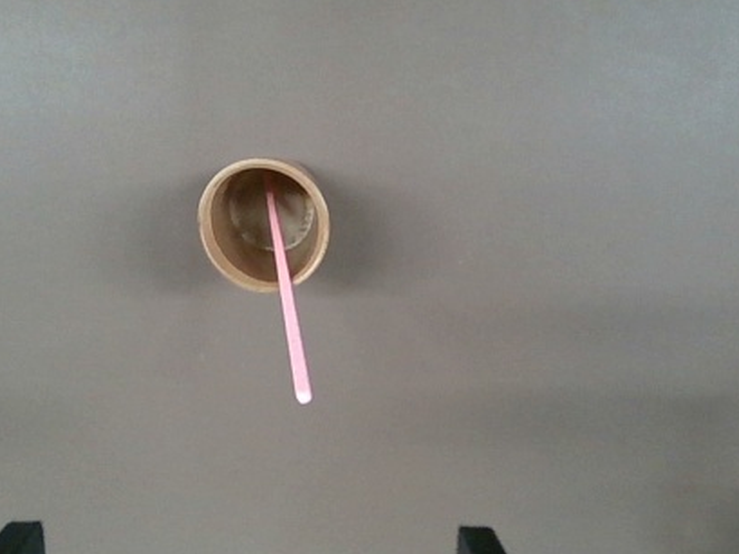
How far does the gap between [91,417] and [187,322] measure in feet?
0.385

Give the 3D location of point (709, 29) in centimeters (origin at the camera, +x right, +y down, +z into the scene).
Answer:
(25.2, -18.5, 54.5)

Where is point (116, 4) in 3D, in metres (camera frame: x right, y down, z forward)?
(-0.188, -0.203, 0.505)

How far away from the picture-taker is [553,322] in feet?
1.899

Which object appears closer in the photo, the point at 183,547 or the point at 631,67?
the point at 631,67

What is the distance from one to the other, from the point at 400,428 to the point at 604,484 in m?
0.182

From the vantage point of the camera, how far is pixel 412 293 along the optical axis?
0.565 meters

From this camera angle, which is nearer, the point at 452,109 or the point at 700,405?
the point at 452,109

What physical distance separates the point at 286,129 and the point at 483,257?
0.604ft

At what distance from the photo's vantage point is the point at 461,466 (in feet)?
1.957

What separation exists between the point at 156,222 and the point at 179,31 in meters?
0.146

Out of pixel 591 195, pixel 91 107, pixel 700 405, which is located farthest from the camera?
pixel 700 405

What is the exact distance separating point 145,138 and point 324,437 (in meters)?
0.282

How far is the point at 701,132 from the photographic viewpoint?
0.560 metres

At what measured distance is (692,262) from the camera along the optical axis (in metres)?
0.578

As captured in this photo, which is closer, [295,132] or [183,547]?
[295,132]

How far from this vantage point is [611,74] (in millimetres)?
546

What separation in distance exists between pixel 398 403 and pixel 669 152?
28.8 centimetres

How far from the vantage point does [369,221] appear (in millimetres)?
551

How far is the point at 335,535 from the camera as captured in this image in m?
0.599

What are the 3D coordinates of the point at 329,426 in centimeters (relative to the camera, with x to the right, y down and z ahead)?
(-3.4, 12.5, 58.0)

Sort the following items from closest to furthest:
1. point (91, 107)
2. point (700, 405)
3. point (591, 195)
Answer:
point (91, 107)
point (591, 195)
point (700, 405)

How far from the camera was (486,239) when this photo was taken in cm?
56.1
